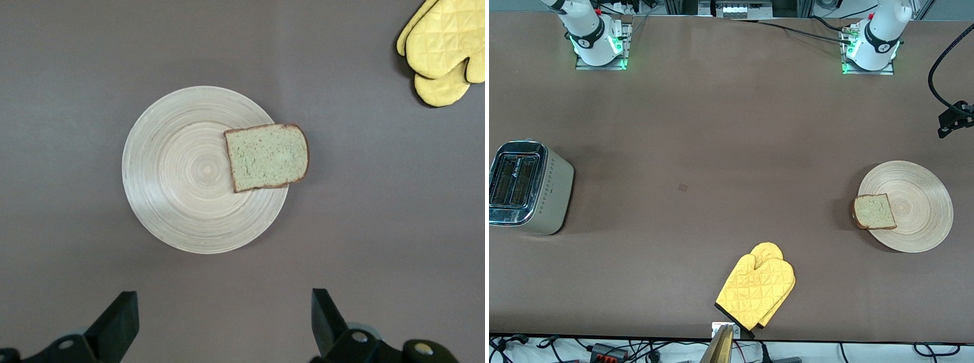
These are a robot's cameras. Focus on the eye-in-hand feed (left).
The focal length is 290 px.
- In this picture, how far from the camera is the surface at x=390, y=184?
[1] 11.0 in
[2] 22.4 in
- [2]
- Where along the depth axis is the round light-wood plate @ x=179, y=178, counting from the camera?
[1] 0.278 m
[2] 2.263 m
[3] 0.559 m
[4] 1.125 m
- [3]
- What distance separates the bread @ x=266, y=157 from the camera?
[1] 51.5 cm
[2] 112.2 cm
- [1]
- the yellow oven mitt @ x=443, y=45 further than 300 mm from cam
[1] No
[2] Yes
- [2]
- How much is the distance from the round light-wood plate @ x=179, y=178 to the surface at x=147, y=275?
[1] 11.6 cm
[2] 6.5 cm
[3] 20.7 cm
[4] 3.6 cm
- [3]
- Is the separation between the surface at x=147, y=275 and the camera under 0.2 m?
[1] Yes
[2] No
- [2]
